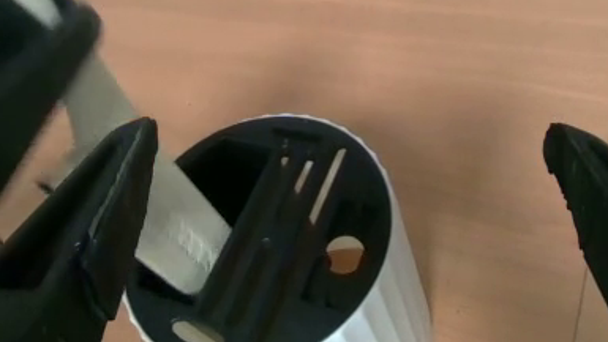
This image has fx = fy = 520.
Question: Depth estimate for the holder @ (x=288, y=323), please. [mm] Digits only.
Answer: 242

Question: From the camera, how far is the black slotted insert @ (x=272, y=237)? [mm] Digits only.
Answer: 268

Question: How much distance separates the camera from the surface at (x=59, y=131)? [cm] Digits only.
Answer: 66.0

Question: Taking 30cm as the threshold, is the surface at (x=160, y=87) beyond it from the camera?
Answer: Yes

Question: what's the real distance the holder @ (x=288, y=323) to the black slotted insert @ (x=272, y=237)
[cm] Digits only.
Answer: 4.6

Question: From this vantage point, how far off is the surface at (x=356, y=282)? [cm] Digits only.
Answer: 24.7

